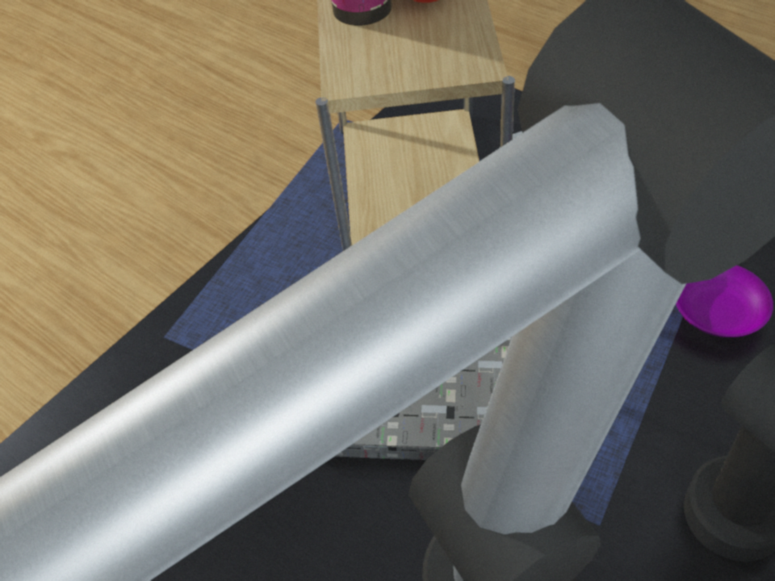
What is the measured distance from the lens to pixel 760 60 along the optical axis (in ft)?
1.198

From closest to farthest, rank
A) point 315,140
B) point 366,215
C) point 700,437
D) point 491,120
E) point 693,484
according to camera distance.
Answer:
1. point 693,484
2. point 700,437
3. point 366,215
4. point 491,120
5. point 315,140

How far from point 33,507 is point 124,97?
8.589 ft

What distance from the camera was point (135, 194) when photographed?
8.169ft

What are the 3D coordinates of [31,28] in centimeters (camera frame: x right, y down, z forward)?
(-126.3, -92.9, 306.9)

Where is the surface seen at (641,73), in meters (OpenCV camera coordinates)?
(0.108, -0.093, 0.369)

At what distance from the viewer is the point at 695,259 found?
1.272 ft

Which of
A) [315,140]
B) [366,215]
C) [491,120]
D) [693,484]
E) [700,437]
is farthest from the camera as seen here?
[315,140]

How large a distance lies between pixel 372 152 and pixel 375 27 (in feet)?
0.931

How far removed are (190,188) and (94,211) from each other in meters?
0.274

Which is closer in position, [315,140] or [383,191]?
[383,191]

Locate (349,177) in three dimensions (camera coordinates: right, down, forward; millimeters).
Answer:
(-46, -140, 1071)

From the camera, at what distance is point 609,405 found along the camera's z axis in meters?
0.498

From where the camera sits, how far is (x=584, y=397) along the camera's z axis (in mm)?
486

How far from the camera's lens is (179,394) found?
364mm

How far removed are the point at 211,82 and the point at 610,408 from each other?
2502 mm

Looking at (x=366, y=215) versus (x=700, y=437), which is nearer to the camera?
(x=700, y=437)

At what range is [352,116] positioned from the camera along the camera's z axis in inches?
103.41

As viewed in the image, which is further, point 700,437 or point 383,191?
point 383,191

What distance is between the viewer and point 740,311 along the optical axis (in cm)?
91.0

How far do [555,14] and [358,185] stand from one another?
6.757 feet

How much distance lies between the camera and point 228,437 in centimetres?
35.6

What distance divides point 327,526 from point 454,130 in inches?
21.37
